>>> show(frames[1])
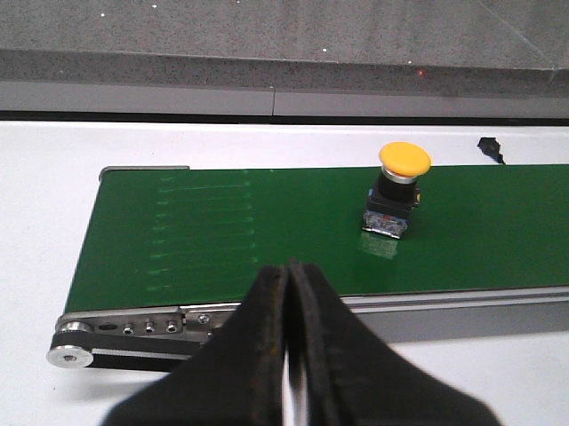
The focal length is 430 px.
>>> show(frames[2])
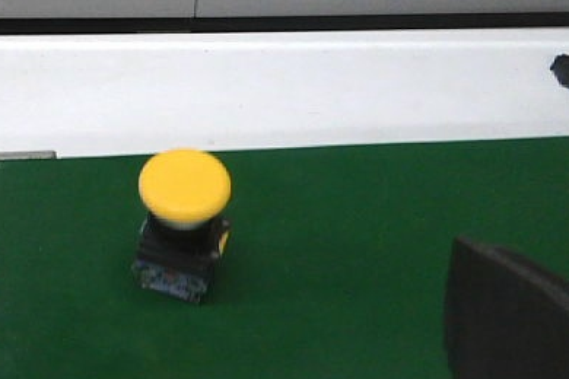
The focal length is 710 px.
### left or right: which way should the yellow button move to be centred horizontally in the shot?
right

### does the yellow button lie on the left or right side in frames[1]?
right

